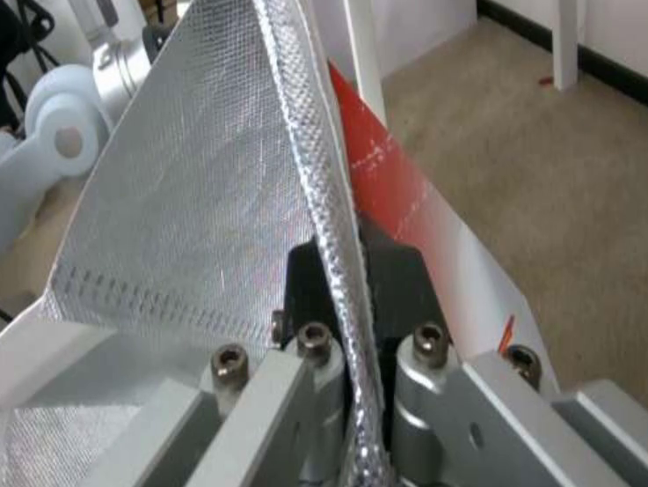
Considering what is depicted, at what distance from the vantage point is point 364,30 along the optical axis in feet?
2.977

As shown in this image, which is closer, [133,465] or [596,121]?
[133,465]

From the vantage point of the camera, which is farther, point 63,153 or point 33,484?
point 63,153

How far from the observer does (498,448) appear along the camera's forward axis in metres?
0.075

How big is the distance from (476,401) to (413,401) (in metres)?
0.016

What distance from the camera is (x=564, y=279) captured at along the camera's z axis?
81.1cm

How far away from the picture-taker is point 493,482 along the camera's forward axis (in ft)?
0.252

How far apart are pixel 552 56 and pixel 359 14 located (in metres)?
0.665

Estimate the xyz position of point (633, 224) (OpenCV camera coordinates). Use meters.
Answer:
(0.595, -0.029, 0.831)

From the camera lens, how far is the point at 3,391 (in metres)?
0.173

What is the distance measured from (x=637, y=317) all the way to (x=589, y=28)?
625 millimetres

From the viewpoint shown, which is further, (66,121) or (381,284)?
(66,121)

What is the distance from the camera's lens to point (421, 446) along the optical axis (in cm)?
9.3

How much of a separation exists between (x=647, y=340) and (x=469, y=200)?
41.0 cm

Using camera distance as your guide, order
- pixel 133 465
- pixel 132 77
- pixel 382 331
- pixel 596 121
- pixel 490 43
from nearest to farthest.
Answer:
pixel 133 465, pixel 382 331, pixel 132 77, pixel 596 121, pixel 490 43

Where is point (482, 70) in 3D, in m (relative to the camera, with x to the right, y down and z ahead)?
(0.483, -0.396, 1.297)

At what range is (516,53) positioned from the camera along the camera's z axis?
4.218 ft

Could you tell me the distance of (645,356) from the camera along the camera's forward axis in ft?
2.251

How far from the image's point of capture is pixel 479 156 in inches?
42.87

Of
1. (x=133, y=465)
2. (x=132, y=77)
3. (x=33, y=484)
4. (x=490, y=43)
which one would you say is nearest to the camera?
(x=133, y=465)

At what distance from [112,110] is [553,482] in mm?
426

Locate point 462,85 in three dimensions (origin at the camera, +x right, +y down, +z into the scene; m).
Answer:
(0.417, -0.358, 1.285)

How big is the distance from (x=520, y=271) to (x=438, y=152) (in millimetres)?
379
